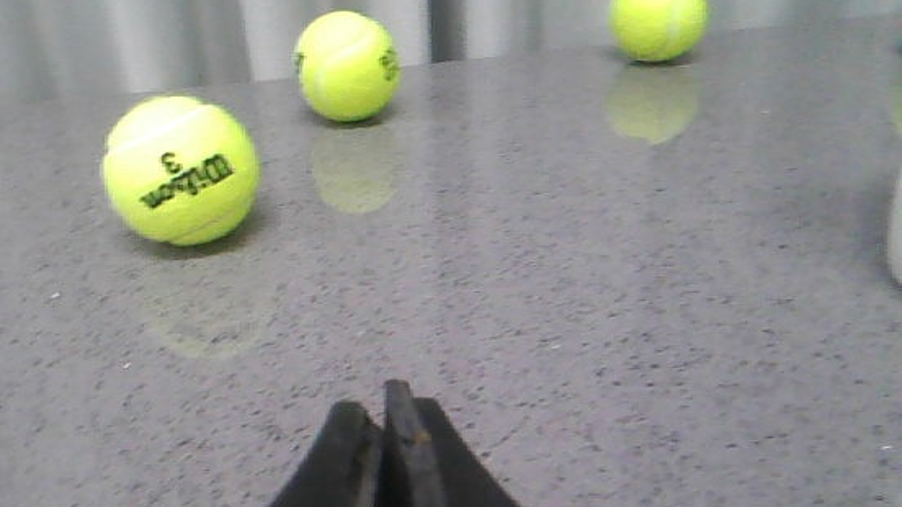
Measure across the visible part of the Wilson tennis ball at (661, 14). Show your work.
Real size ≈ 6.6 cm
Opposite edges: (610, 14), (706, 14)
Apparent size = 706 − 610 = 96 px
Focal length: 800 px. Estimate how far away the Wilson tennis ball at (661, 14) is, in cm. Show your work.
Depth = focal length × real size / apparent size = 800 × 6.6 / 96 = 55.0 cm
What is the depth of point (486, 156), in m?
0.464
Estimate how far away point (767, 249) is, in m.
0.341
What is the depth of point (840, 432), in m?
0.240
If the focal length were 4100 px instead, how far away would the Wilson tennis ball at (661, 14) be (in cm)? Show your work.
Depth = focal length × real size / apparent size = 4100 × 6.6 / 96 = 281.9 cm
